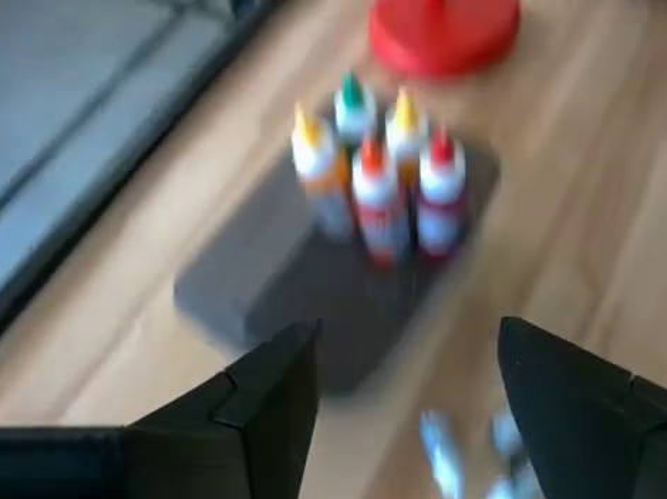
Along the direction of approach, how far does the bottle seen at column 319, row 155 lie ahead of the tips? Measure in inches. 7.7in
Sideways adjustment for the bottle seen at column 319, row 155? Measure in inches. Left by 1.8in
